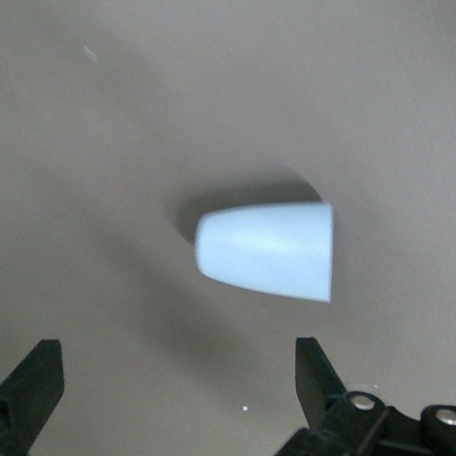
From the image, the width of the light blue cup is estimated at 0.07 meters.
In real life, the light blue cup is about 0.10 meters long.
